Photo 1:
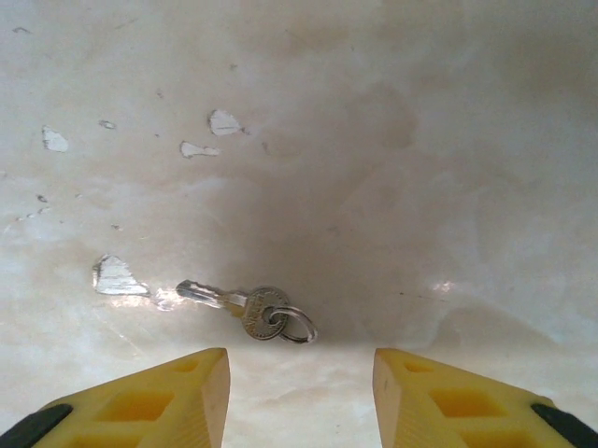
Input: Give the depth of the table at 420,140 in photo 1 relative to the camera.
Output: approx. 9.5 cm
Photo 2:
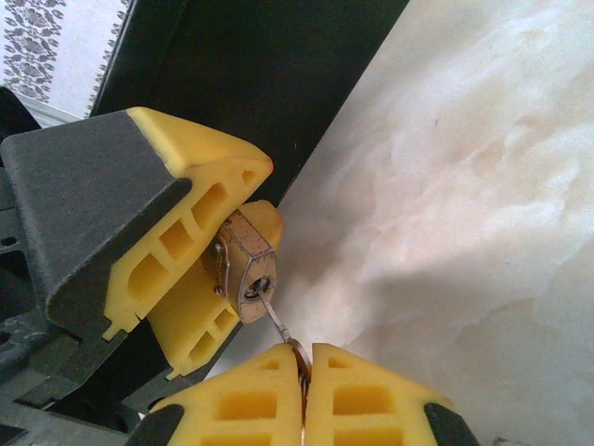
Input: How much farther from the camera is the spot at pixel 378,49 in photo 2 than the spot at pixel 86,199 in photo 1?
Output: 4.3 cm
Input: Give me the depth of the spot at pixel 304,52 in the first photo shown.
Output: approx. 9.1 cm
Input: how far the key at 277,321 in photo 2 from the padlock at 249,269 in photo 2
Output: approx. 2.3 cm
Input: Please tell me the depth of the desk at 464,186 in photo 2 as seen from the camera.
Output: approx. 9.6 cm
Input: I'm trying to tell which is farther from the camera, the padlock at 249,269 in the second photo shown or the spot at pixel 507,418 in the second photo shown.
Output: the padlock at 249,269 in the second photo shown
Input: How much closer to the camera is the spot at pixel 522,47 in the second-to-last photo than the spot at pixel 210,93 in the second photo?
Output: 5.2 cm
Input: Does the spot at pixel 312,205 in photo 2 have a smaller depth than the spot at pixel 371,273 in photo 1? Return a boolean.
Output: false
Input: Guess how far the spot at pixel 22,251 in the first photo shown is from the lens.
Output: approx. 10.9 cm
